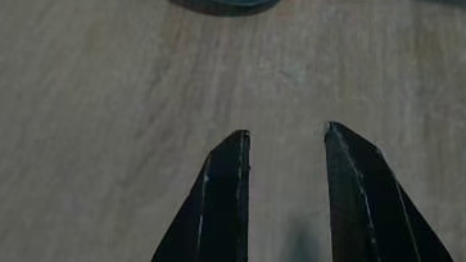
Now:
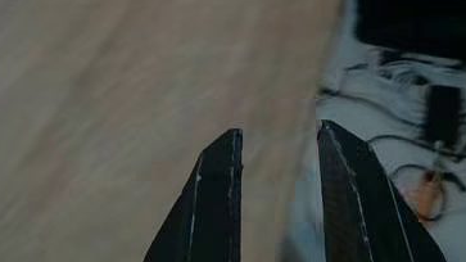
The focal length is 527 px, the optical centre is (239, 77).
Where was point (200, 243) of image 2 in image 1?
on the gripper
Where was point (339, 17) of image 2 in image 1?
out of view
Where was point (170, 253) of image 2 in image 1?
on the gripper
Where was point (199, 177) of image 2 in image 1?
on the gripper
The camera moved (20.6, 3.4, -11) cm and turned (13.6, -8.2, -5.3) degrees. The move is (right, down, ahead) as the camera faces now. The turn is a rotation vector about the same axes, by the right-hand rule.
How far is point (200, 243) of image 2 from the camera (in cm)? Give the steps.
In image 1: it moves with the camera, so can't triangulate
Depth ≈ 7.4 cm
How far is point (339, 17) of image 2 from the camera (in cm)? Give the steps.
In image 1: out of view, so can't triangulate
Depth ≈ 33.7 cm
